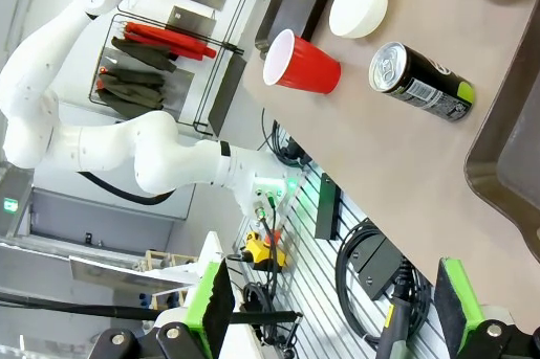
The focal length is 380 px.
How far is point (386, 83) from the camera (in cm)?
35.1
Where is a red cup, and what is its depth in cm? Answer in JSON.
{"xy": [295, 64], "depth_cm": 56.3}
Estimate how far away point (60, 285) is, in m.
2.74
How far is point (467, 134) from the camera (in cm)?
39.7
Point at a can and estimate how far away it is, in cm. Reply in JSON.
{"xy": [402, 74], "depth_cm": 33.8}
